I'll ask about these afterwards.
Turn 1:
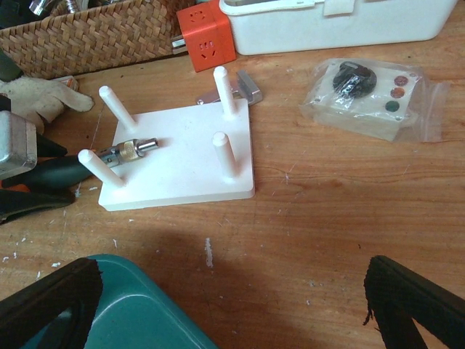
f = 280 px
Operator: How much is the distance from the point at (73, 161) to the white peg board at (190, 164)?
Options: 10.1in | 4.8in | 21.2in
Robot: 4.8in
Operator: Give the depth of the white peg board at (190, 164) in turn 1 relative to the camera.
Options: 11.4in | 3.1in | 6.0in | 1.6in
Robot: 11.4in
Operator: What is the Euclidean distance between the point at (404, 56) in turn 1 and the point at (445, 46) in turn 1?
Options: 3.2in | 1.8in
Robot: 1.8in
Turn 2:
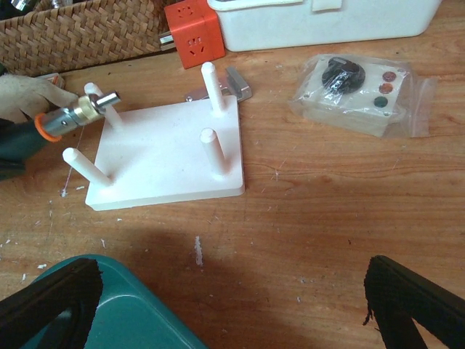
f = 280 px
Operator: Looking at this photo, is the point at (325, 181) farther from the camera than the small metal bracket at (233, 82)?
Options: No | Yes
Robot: No
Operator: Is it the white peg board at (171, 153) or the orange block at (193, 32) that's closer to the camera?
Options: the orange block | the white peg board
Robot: the white peg board
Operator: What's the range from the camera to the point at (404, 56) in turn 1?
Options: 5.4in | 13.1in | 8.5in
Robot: 13.1in
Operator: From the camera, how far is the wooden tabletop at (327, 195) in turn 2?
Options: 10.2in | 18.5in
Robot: 10.2in
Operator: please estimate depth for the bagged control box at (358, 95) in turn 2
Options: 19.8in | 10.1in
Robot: 10.1in
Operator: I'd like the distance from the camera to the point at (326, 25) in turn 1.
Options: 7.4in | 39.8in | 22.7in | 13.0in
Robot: 13.0in
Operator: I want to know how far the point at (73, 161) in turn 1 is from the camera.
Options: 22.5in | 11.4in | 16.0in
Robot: 11.4in
